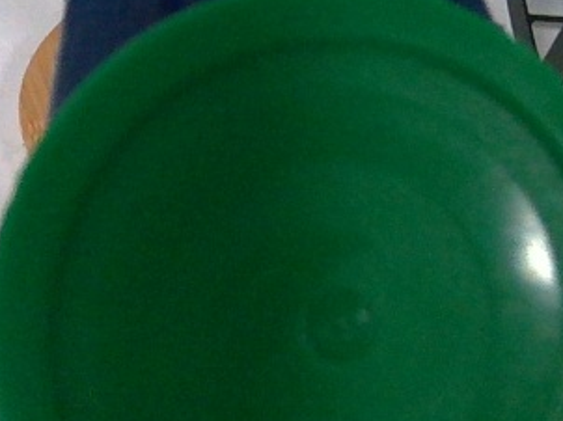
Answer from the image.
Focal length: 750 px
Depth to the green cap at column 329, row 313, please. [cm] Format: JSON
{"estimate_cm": 5.6}
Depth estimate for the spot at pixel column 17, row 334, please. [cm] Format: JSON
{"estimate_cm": 5.3}
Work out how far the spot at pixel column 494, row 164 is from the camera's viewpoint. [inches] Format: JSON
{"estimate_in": 2.2}
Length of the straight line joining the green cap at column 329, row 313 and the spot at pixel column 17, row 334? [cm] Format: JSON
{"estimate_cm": 2.3}
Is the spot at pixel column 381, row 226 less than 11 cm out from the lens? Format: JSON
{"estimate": true}
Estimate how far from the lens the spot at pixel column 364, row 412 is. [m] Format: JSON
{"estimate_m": 0.056}
